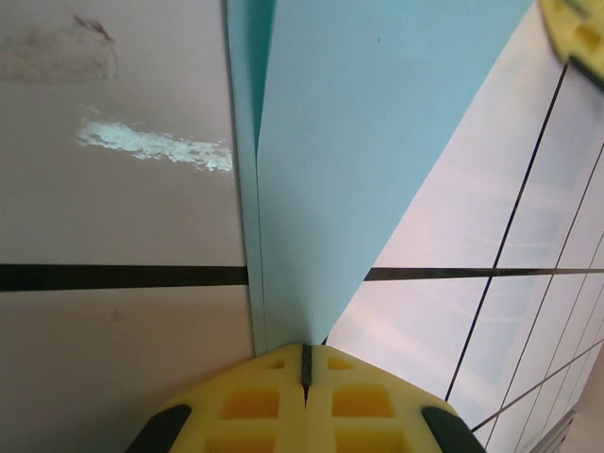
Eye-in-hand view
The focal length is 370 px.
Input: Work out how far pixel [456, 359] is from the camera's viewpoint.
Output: ~16.6 cm
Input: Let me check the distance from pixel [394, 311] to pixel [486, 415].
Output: ~16.4 cm
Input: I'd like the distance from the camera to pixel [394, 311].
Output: ~11.9 cm
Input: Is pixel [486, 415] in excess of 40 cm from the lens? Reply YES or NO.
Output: NO
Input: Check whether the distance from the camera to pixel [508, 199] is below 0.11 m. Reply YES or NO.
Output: NO
